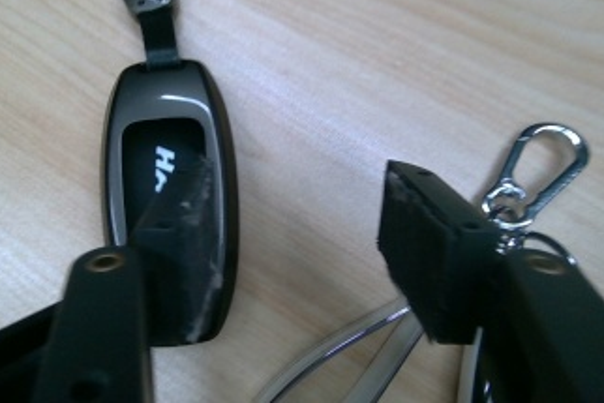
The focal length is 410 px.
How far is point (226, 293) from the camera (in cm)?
10.9
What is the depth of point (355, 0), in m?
0.158
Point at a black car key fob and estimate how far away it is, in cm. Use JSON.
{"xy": [171, 201], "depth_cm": 8.4}
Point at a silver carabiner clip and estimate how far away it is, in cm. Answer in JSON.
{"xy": [507, 190], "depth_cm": 13.6}
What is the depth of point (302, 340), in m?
0.125
